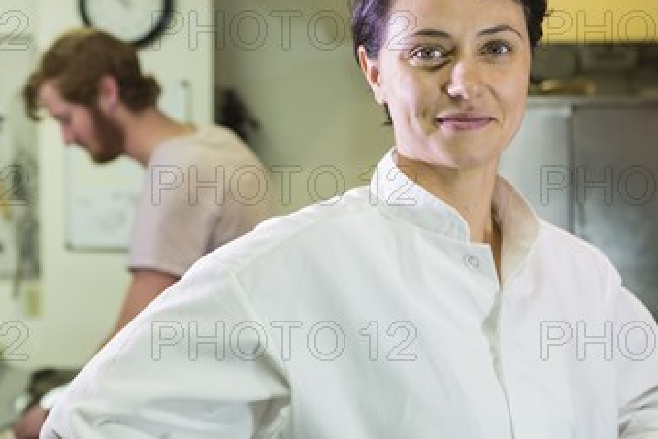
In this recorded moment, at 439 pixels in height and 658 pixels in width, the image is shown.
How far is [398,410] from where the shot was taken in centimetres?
90

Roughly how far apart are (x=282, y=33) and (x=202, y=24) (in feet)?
1.24

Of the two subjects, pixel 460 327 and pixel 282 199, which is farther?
pixel 282 199

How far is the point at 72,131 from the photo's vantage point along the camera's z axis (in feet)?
7.36

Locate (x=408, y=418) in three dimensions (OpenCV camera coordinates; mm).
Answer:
(67, 168, 900)

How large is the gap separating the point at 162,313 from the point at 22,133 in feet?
10.5

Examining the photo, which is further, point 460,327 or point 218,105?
point 218,105

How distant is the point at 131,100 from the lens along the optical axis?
86.0 inches

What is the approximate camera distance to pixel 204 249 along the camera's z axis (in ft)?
6.57

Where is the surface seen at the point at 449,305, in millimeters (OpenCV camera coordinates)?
(106, 76, 939)

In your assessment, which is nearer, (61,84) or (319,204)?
(319,204)

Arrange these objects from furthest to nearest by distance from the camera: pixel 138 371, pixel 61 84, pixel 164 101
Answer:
pixel 164 101 > pixel 61 84 > pixel 138 371

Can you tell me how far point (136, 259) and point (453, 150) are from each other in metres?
1.18

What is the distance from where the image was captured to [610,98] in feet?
9.19

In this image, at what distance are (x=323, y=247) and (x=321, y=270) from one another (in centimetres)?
2

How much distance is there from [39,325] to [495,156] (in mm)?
3137

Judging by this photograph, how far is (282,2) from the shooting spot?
3.90 metres

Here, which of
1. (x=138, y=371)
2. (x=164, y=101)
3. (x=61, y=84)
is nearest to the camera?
(x=138, y=371)

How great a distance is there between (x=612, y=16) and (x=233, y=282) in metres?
2.30

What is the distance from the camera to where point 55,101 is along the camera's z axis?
222 centimetres

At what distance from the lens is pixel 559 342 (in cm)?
98

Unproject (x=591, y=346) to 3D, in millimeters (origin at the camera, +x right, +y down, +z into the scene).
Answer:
(249, 121, 1014)

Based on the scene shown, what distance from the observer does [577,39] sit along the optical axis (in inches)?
123
